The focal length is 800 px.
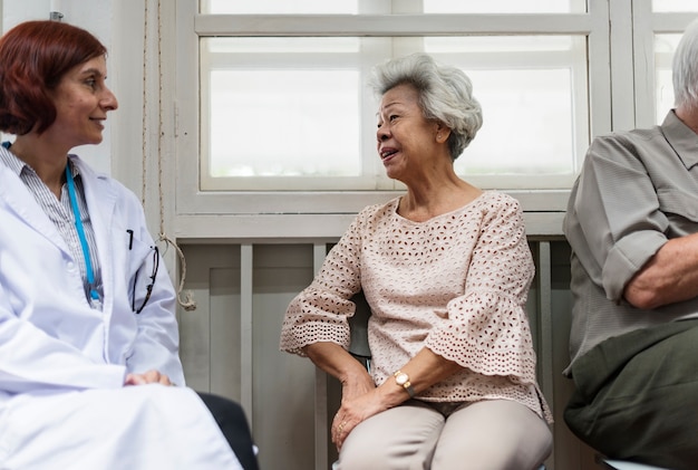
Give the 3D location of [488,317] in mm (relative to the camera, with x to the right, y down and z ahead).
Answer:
(308, 182, 1770)

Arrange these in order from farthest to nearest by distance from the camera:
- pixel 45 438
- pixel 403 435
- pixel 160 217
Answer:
pixel 160 217 > pixel 403 435 > pixel 45 438

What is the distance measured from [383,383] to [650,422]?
1.88ft

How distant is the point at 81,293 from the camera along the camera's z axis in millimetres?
1551

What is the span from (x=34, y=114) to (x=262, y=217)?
767 mm

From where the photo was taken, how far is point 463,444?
1.56 meters

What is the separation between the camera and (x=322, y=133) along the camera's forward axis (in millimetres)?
2328

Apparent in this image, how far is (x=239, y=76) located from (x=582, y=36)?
1.00m

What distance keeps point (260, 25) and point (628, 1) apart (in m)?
1.05

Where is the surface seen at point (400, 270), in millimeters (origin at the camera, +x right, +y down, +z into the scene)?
(125, 86, 1938)

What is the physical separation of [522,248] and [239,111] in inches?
36.3

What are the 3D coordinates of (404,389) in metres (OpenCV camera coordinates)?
(0.12, 0.33, 1.74)

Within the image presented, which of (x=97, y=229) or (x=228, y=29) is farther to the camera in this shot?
(x=228, y=29)

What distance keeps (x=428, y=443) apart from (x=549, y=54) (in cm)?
125

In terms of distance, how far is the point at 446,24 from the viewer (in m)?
2.28

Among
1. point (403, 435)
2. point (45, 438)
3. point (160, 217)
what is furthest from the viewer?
point (160, 217)

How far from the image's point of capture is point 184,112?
2.27 metres

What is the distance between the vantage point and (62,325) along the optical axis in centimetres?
151

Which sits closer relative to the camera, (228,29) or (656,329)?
(656,329)

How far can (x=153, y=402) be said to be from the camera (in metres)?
1.29

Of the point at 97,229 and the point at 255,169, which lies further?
the point at 255,169

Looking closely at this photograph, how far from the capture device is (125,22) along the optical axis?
7.05 ft

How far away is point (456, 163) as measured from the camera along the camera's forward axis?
233 cm
